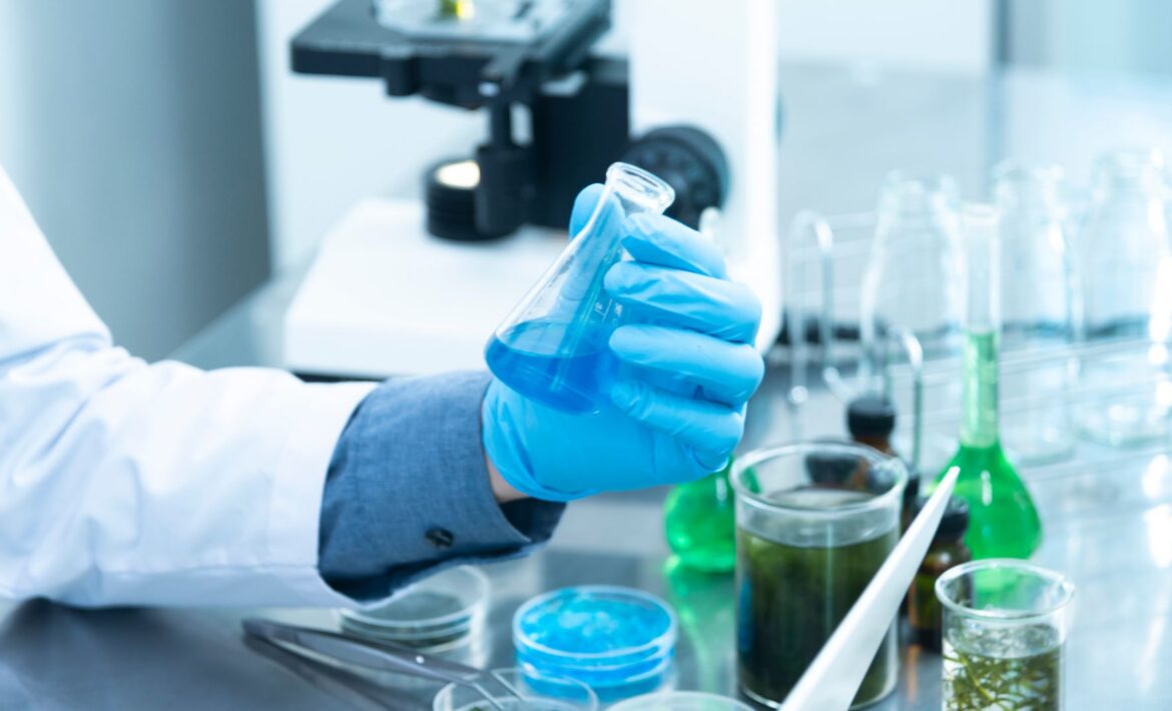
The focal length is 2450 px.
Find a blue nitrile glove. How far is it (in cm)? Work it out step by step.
Location: (653, 378)
Opposite edges: (552, 499), (723, 260)
Apparent size = sqrt((723 - 552)**2 + (499 - 260)**2) = 294 px
True size ~ 10.1 cm
Distance from the camera = focal length * true size / apparent size = 2450 * 10.1 / 294 = 84.2 cm
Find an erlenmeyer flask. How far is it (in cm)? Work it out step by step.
Location: (576, 305)
Opposite edges: (533, 398), (636, 167)
Apparent size = sqrt((636 - 533)**2 + (398 - 167)**2) = 253 px
True size ~ 8.4 cm
Distance from the camera = focal length * true size / apparent size = 2450 * 8.4 / 253 = 81.3 cm
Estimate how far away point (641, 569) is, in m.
1.004
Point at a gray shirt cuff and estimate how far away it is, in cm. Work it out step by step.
Location: (419, 490)
Opposite edges: (349, 595), (489, 378)
Apparent size = sqrt((489 - 349)**2 + (595 - 378)**2) = 258 px
True size ~ 10.1 cm
Distance from the camera = focal length * true size / apparent size = 2450 * 10.1 / 258 = 95.9 cm
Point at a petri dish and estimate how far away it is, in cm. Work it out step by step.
Location: (598, 639)
Opposite edges: (514, 627), (674, 649)
Apparent size = sqrt((674 - 514)**2 + (649 - 627)**2) = 162 px
True size ~ 6.1 cm
Distance from the camera = focal length * true size / apparent size = 2450 * 6.1 / 162 = 92.3 cm
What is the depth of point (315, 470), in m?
0.962
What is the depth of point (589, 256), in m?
0.816
